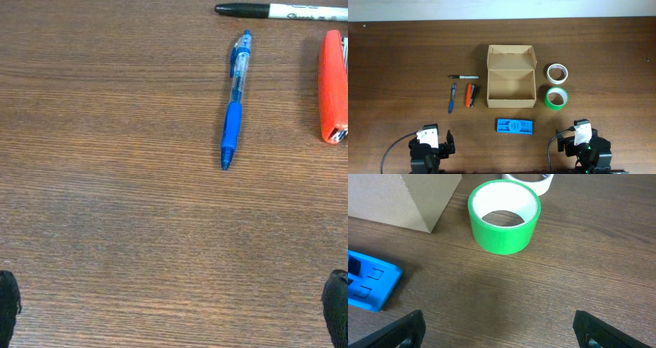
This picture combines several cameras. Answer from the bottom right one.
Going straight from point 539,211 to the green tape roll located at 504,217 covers 7.4 cm.
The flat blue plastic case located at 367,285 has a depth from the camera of 17.6 cm.
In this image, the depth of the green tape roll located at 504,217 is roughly 24.6 cm.
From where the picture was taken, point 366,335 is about 16.2 cm away.
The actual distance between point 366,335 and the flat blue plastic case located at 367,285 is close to 5.3 cm.
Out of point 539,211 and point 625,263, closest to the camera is point 539,211.
